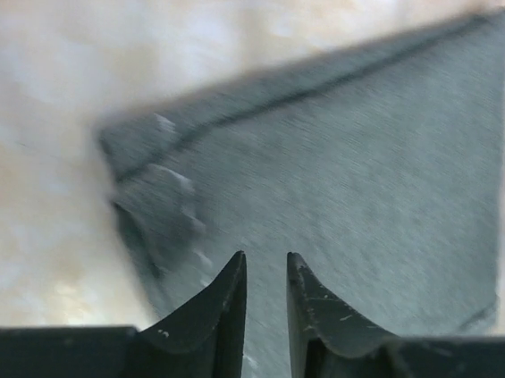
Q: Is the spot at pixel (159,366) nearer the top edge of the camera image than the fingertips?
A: no
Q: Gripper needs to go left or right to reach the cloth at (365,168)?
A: right
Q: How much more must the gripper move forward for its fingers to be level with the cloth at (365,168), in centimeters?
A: 7.5 centimeters
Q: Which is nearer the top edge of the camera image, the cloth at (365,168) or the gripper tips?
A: the cloth at (365,168)
